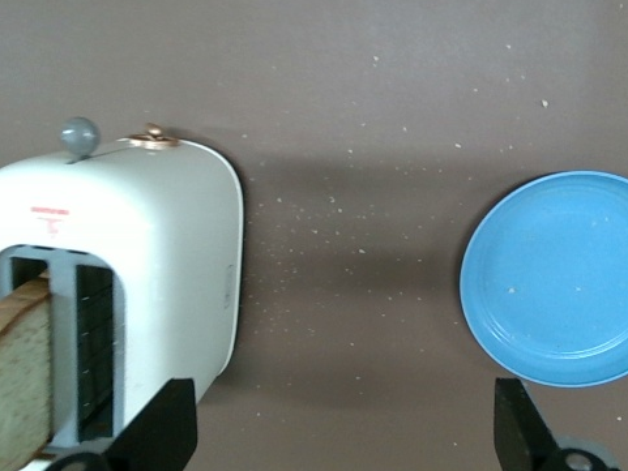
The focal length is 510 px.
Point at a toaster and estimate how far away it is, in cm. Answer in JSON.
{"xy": [132, 221], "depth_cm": 30.3}
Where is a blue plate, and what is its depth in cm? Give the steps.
Position in the image: (579, 264)
Edges: (577, 171), (577, 385)
Span in the image = 385 - 171 = 214 px
Physical span: about 19.6 cm
Depth = focal length * physical span / span in the image = 510 * 19.6 / 214 = 46.7 cm
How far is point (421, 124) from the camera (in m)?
0.44
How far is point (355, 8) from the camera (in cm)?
42.4
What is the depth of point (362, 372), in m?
0.49
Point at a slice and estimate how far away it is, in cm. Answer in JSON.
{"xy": [4, 397], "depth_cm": 28.9}
